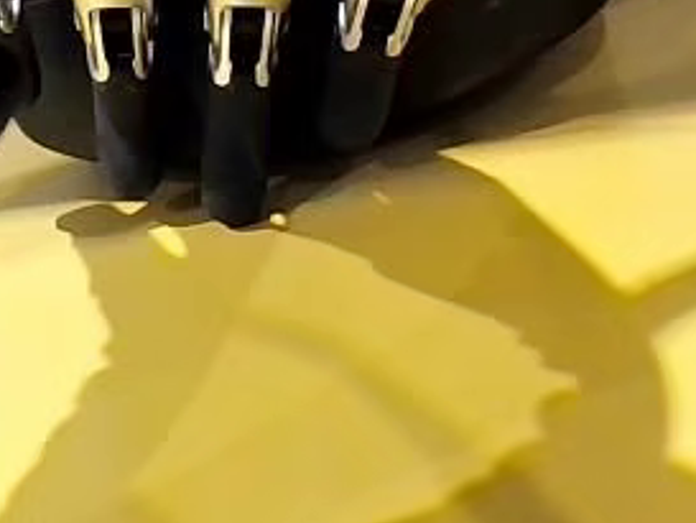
- Depth to point (8, 14), please. Report lengths in mm. No need to be exact. Reply in plain English.
- Its depth is about 153 mm.
- What's the as-the-crow-flies distance from point (8, 14) to point (363, 279)? Report lengths in mm. No need to be exact. Reply in plain English.
- 89 mm or so.
- Now determine: point (615, 511) or point (363, 279), which is farther from the camera? Reply in plain English.
- That would be point (363, 279).
